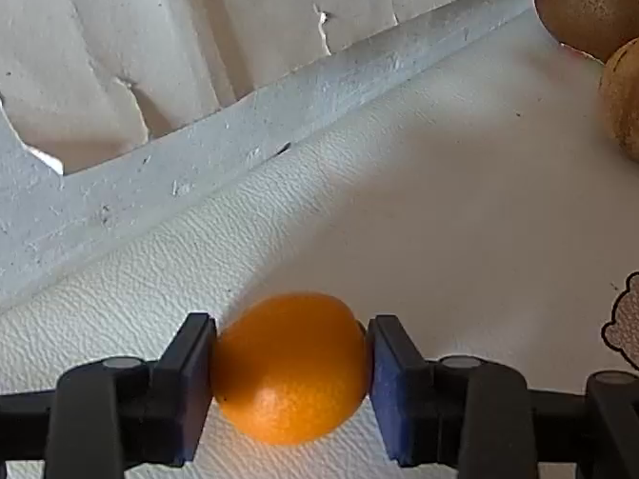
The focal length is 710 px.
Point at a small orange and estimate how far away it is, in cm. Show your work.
Position in the image: (291, 361)
Edges: (267, 299), (314, 439)
Size in pixels = √((314 − 267)² + (439 − 299)²) = 148 px
Real size ≈ 3.0 cm
Depth = focal length × real size / size in pixels = 710 × 3.0 / 148 = 14.4 cm
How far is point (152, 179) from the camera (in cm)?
20.2
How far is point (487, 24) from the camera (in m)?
0.291
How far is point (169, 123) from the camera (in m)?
0.159
